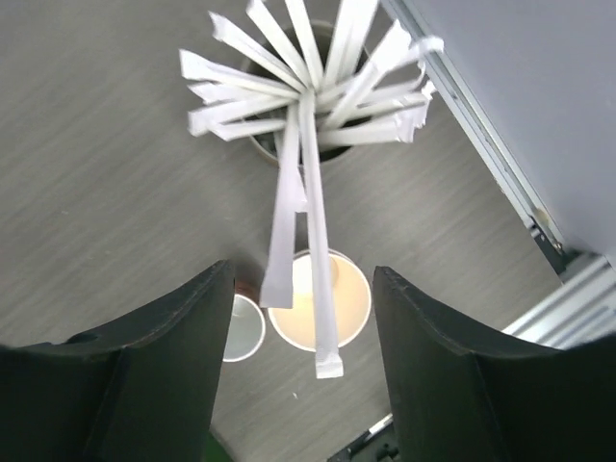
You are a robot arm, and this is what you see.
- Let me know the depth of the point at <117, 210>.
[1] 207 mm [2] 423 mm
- 2
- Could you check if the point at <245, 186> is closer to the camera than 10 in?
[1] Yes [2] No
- 2
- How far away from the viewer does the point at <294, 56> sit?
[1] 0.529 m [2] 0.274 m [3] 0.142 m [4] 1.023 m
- 2
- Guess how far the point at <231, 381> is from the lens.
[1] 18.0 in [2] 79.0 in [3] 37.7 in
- 1
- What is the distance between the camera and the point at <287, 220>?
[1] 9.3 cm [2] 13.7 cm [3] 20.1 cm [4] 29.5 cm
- 3
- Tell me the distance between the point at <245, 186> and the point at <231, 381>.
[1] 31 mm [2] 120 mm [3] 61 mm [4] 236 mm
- 4
